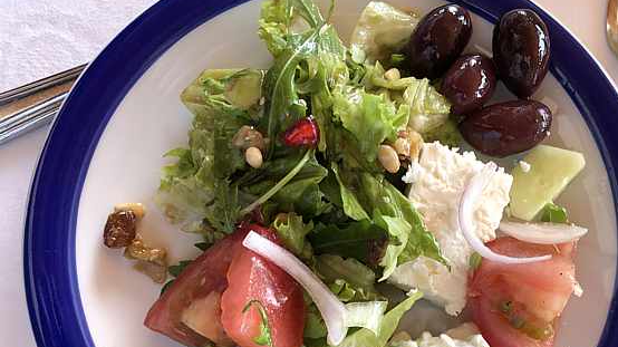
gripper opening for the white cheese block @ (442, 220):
3.4 cm.
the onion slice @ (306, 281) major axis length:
5.3 cm.
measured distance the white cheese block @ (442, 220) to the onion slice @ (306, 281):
6.2 cm.
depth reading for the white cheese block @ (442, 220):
43.0 cm.
